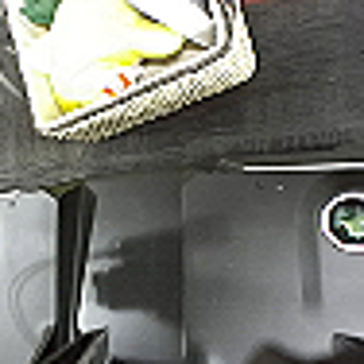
How far is point (284, 307) from where the picture was taken? Reply in plain English.
Answer:
Close to 33.1 centimeters.
How far is point (315, 17) from where the picture was taken? Reply in plain English.
Answer:
Close to 57.6 centimeters.
How far is point (323, 273) from where the picture was taken? Reply in plain English.
Answer:
Close to 32.1 centimeters.
